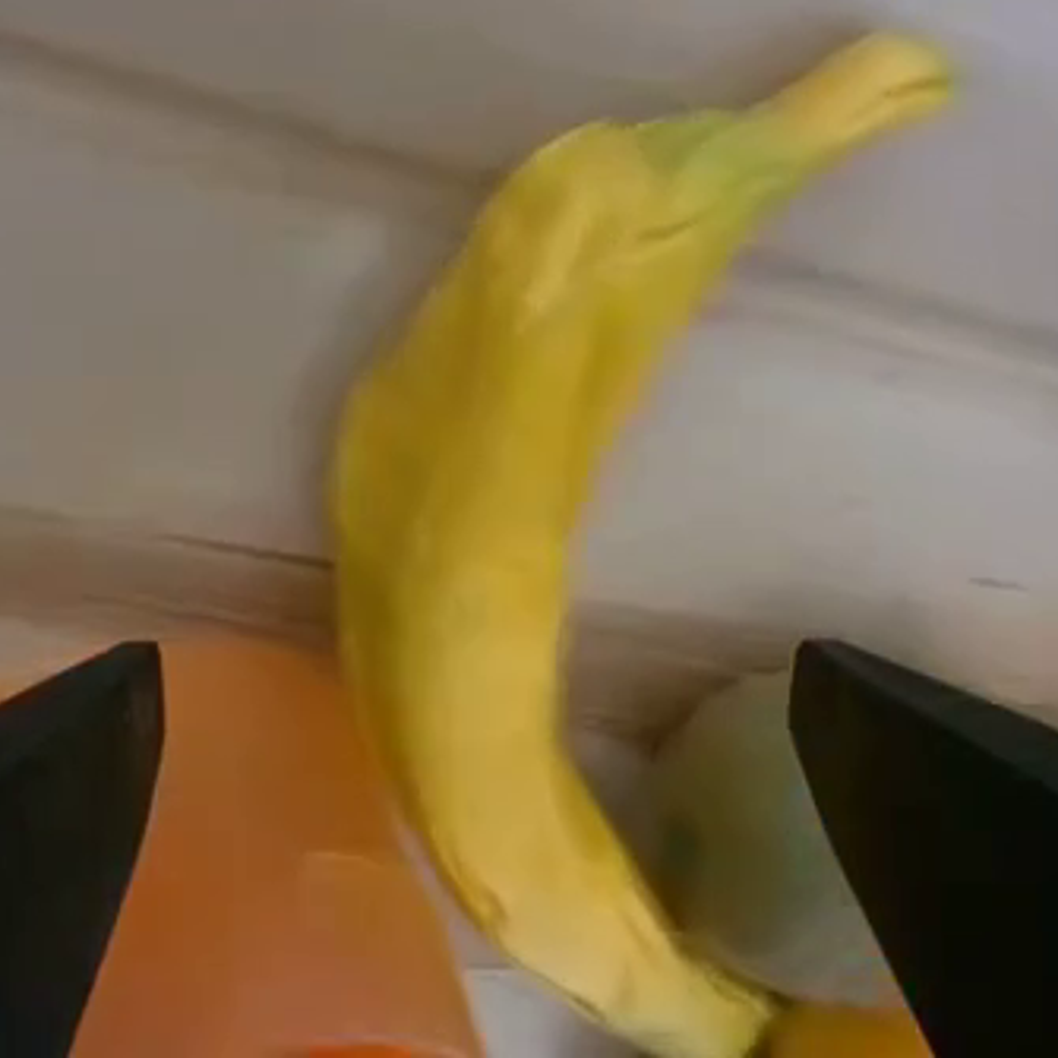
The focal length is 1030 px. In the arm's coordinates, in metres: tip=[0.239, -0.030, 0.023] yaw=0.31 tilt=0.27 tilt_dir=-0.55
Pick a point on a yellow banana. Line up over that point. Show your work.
Yellow banana: pixel (494, 399)
Going straight down, the gripper lands at: (481, 657)
Gap right in the picture: about 0.002 m
Gap up in the picture: about 0.027 m
Picture right, in the arm's axes = (cos(yaw), sin(yaw)) = (cos(0.31), sin(0.31)) = (0.952, 0.305)
Picture up, in the arm's axes = (-sin(yaw), cos(yaw)) = (-0.305, 0.952)
Move = gap right * picture right + gap up * picture up = 0.002 * (0.952, 0.305) + 0.027 * (-0.305, 0.952) = (-0.006, 0.026) m
Target = tip + move = (0.239, -0.030) + (-0.006, 0.026) = (0.233, -0.004) m
Distance to move = sqrt((-0.006)^2 + 0.026^2) = 0.027 m
Lined up before the move (within 0.02 m)? 0.027 >= 0.02, so no
